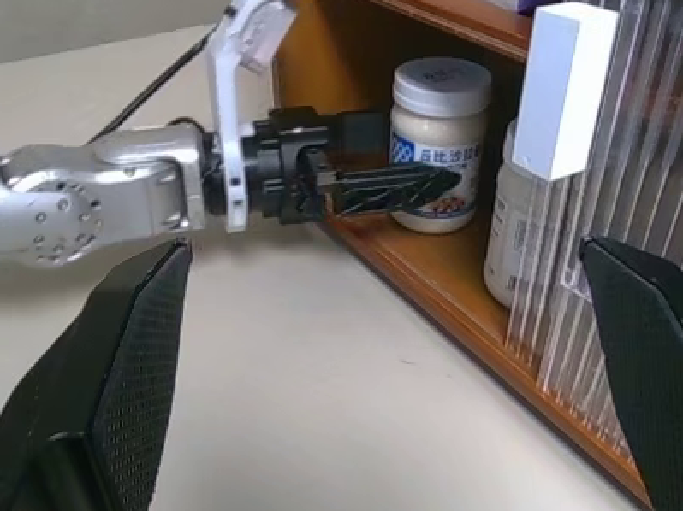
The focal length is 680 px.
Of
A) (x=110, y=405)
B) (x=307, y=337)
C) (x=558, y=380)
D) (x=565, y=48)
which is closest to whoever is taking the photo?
(x=110, y=405)

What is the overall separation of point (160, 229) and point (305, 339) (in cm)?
8.7

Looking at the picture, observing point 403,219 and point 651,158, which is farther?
point 403,219

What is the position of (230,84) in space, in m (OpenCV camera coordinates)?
(-0.052, -0.080, 0.313)

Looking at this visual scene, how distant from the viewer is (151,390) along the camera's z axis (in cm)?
8.7

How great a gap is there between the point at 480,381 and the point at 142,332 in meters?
0.241

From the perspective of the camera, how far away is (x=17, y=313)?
346 mm

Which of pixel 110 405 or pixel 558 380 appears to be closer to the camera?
pixel 110 405

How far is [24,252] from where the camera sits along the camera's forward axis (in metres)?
0.296

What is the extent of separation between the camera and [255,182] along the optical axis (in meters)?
0.322

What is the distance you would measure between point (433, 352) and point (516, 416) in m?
0.048

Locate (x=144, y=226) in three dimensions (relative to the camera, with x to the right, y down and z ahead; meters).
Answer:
(-0.092, -0.014, 0.314)

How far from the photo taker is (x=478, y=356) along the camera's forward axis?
300 millimetres

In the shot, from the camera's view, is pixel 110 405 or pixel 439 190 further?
pixel 439 190

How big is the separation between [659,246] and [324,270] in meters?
0.194

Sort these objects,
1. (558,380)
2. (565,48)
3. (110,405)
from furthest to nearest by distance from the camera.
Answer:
(558,380)
(565,48)
(110,405)

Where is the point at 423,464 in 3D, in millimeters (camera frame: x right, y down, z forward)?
(33, 83, 274)

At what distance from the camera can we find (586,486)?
265mm

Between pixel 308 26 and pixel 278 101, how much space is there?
0.046 meters

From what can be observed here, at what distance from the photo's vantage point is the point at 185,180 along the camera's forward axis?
1.032 ft

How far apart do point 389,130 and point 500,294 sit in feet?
0.350

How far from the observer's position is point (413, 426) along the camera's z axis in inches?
11.36

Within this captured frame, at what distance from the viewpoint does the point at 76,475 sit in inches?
2.74
